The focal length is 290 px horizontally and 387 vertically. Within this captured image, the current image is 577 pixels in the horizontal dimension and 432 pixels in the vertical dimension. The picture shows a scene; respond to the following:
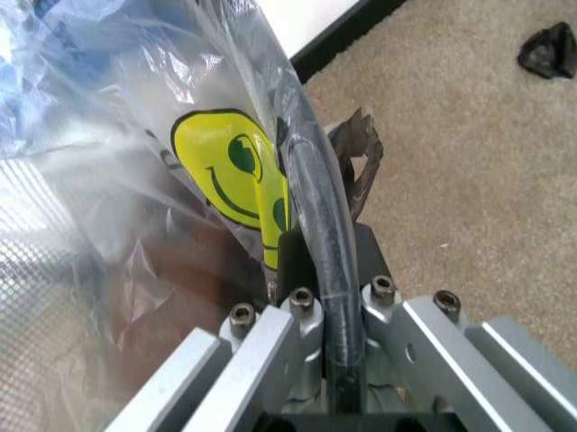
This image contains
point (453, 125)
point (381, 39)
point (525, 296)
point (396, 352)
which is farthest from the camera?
point (381, 39)

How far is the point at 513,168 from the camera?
365mm

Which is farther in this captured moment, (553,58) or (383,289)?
(553,58)

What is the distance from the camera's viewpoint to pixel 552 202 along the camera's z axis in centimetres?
34.1

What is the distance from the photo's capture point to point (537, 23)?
394 mm

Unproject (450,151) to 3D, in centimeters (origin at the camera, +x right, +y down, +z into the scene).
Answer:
(22.6, -6.9, 39.9)

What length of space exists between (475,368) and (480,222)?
365 mm

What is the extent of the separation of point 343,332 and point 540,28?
497 mm

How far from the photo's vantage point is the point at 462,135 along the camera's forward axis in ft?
1.305

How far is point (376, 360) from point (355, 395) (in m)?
0.011

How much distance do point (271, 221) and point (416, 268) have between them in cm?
30.1

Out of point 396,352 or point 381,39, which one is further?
point 381,39

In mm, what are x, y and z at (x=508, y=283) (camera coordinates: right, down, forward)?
(260, 57, 337)

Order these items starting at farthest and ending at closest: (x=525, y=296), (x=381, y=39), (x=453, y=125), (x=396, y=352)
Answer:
(x=381, y=39)
(x=453, y=125)
(x=525, y=296)
(x=396, y=352)

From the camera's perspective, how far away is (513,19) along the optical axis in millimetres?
408

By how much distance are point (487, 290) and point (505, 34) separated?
27.6 centimetres

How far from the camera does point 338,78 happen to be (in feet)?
1.613

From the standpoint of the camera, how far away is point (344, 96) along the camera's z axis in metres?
0.480

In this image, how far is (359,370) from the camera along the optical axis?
3.45 inches

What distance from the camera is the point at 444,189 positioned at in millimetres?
389

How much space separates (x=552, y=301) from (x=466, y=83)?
23.6 centimetres

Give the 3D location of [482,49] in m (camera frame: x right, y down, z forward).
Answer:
(0.283, -0.183, 0.415)

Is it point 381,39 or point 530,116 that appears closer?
point 530,116
